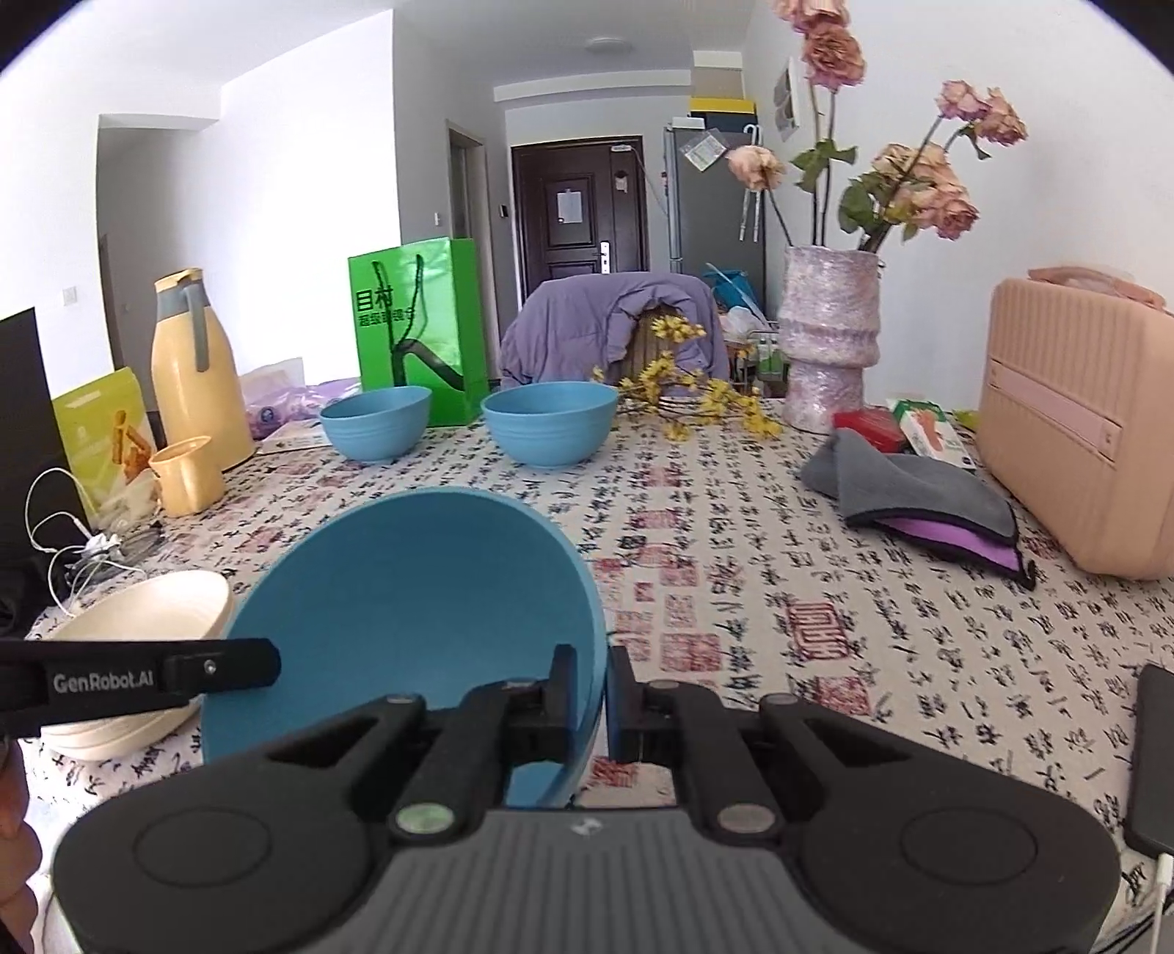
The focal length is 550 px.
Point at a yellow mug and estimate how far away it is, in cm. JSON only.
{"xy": [189, 475], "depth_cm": 50.6}
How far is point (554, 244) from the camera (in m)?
4.43
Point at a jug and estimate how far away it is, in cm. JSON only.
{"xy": [193, 369], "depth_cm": 58.4}
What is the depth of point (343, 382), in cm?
79.2
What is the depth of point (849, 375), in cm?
60.0
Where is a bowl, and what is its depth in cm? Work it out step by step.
Position in the image: (552, 422)
Endpoints: (487, 425), (610, 425)
Size in the image = 610 - 487 = 123 px
Actual size: about 12.3 cm
Depth = focal length * actual size / size in the image = 550 * 12.3 / 123 = 55.0 cm
